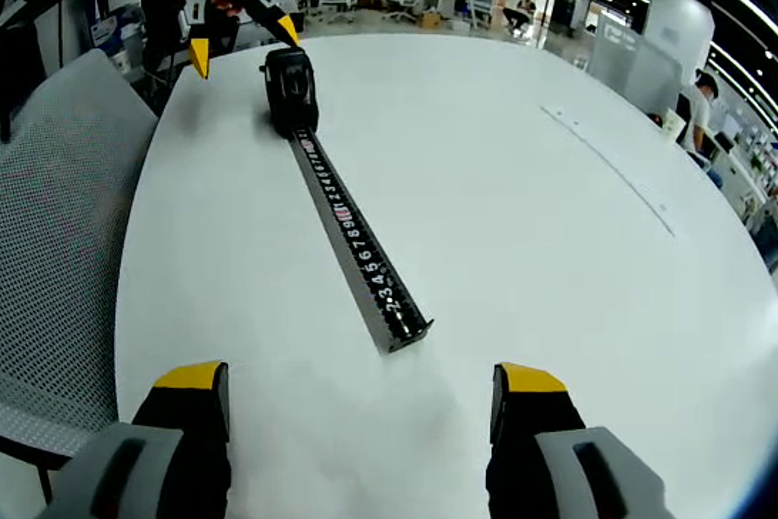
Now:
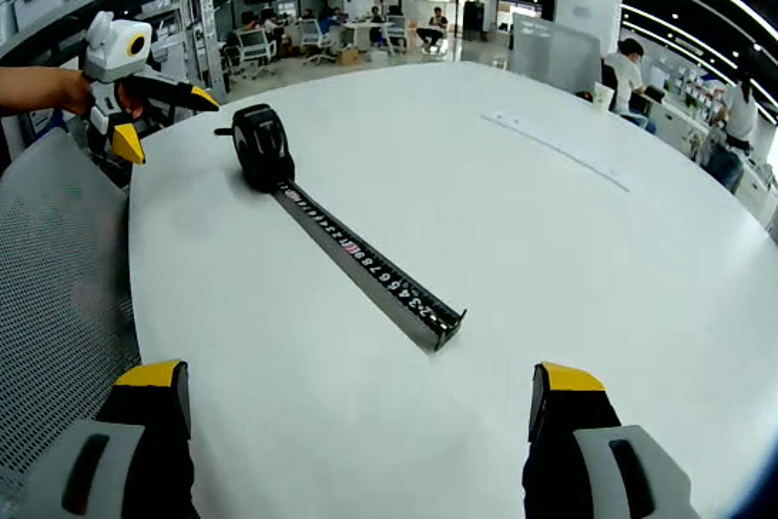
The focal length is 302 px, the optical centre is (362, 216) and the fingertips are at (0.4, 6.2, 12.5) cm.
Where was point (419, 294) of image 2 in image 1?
[393, 285]
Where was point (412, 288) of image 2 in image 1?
[388, 276]
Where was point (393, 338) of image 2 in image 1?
[354, 326]
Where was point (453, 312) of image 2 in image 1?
[421, 318]
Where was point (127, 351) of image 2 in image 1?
[113, 276]
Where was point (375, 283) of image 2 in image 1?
[351, 259]
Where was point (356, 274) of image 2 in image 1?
[338, 244]
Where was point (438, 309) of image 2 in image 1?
[407, 308]
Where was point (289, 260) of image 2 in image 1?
[281, 213]
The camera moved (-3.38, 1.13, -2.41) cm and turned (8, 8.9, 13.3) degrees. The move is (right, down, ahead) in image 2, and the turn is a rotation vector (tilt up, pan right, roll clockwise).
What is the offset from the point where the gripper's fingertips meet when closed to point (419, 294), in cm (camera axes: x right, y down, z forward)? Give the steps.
In image 1: (393, 285)
Lens distortion: small
Corrected for the turn = (393, 285) rotated by (-8, -8.9, -13.3) degrees = (367, 326)
Parallax in x = 367 - 419 = -52 px
Pixels from centre = 367 - 362 = 5 px
Depth = (focal length × move right - pixels from centre × move ahead) / parallax = (302 × (-3.38) - 5 × (-2.41)) / (-52) = (-1020.76 - (-12.05)) / (-52) = -1008.71 / (-52) = 19.4 cm
Right of the camera ≈ 3.8 cm
Down from the camera ≈ 5.2 cm
Offset = (right, down, depth) - fingertips = (3.8, 5.2, 19.4) - (0.4, 6.2, 12.5) = (3.4, -1.0, 6.9) cm
Would the fingertips close on that exact spot? no
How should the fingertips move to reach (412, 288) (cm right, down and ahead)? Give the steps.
In image 1: (388, 276)
Lens distortion: small
Corrected for the turn = (388, 276) rotated by (-8, -8.9, -13.3) degrees = (360, 318)
Parallax in x = 360 - 412 = -52 px
Pixels from centre = 360 - 362 = -2 px
Depth = (focal length × move right - pixels from centre × move ahead) / parallax = (302 × (-3.38) - (-2) × (-2.41)) / (-52) = (-1020.76 - 4.82) / (-52) = -1025.58 / (-52) = 19.7 cm
Right of the camera = (x - centre x) × depth / focal length = (412 - 362) × 19.7 / 302 = 3.3 cm
Down from the camera = (y - centre y) × depth / focal length = (288 - 216) × 19.7 / 302 = 4.7 cm
Offset = (right, down, depth) - fingertips = (3.3, 4.7, 19.7) - (0.4, 6.2, 12.5) = (2.9, -1.5, 7.2) cm
Would the fingertips close on that exact spot? no
